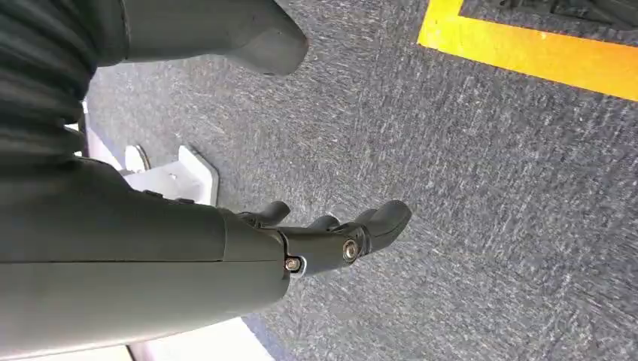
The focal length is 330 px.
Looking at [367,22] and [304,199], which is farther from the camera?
[304,199]

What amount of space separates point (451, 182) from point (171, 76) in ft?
3.931

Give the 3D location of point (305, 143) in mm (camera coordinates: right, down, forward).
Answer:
(-36, -102, 843)

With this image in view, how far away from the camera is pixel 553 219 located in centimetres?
49.5

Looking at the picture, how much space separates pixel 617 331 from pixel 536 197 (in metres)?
0.219

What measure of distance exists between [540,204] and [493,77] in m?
0.212

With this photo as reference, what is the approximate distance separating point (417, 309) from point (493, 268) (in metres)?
0.203

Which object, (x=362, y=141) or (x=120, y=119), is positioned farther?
(x=120, y=119)

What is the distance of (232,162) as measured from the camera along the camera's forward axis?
1.115m

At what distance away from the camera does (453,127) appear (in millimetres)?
574

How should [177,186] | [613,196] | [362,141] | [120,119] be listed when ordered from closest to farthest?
[613,196], [362,141], [177,186], [120,119]

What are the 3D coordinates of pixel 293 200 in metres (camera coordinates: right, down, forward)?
(-0.075, 0.050, 0.921)

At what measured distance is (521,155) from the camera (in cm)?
50.7

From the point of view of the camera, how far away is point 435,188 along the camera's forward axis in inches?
24.39

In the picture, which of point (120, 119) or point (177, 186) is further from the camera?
point (120, 119)

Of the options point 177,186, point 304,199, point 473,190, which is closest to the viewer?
point 473,190

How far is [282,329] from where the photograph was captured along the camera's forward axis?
3.589 ft

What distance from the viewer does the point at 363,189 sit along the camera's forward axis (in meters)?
0.739

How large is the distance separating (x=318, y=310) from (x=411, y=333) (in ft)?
0.970

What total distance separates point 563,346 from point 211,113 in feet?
3.708

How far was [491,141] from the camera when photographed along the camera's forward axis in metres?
0.534

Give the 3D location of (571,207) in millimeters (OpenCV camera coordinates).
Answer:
(372, 37, 476)

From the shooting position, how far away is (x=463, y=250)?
603mm
